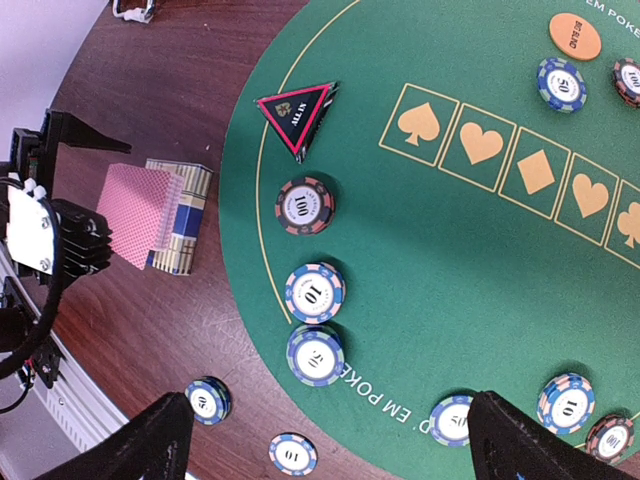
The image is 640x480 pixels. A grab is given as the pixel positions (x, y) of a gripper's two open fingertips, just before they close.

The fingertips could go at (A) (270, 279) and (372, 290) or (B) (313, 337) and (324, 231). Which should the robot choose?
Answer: A

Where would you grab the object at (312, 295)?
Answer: [[272, 291], [368, 287]]

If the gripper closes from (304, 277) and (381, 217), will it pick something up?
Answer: No

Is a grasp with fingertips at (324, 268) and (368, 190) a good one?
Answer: No

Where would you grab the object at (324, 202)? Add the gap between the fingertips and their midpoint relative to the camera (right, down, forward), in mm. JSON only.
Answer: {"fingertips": [[287, 246], [328, 170]], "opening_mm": 62, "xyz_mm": [-12, -20, 241]}

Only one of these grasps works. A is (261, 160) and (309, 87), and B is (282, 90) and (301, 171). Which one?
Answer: B

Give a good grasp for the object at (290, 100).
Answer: [[297, 170], [305, 86]]

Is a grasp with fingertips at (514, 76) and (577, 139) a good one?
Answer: No

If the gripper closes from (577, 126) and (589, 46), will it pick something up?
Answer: No

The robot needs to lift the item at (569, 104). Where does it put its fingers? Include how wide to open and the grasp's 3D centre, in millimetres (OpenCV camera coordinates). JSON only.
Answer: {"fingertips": [[523, 63], [592, 116]], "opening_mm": 66, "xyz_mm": [175, -112, 196]}

